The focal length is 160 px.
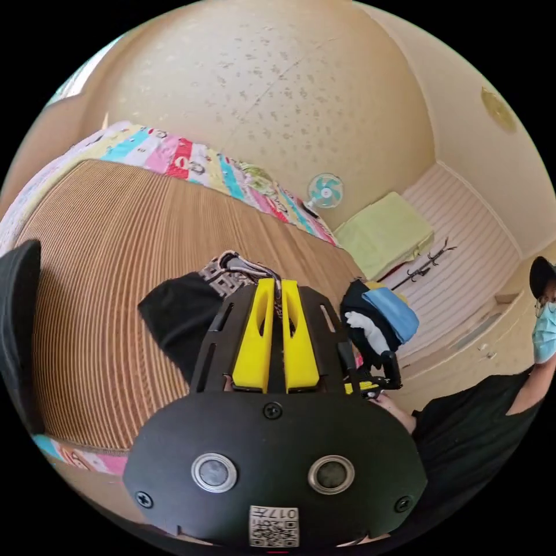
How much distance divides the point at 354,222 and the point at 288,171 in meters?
1.373

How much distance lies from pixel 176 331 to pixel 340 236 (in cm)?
254.6

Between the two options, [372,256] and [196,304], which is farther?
[372,256]

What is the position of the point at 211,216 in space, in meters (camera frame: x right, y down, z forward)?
(-0.241, -0.235, 0.513)

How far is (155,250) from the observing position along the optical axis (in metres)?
0.304

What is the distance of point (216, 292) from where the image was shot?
333 millimetres

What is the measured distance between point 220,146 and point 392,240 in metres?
2.285

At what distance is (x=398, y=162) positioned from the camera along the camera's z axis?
152.5cm

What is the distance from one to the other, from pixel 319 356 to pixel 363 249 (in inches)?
96.36

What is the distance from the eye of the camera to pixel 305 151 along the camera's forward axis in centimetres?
125.0

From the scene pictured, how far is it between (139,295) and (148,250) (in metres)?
0.120

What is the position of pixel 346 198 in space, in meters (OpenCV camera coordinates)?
(0.884, -1.132, 1.915)

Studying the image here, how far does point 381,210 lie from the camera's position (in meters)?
2.017

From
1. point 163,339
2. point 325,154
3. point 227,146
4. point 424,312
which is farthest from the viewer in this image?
point 424,312

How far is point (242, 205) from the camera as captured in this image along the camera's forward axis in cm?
72.0

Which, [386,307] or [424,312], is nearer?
[386,307]

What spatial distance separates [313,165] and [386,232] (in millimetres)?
1376

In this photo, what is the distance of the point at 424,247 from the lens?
182.2 cm

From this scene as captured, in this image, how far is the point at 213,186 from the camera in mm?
655

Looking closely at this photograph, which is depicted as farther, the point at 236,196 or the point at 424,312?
the point at 424,312

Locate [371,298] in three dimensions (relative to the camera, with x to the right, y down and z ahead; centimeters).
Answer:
(39.9, 6.4, 65.3)

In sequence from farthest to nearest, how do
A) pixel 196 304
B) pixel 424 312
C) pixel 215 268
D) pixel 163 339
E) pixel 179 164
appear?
pixel 424 312 > pixel 179 164 > pixel 215 268 > pixel 196 304 > pixel 163 339

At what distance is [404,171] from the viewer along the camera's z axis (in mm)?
1673
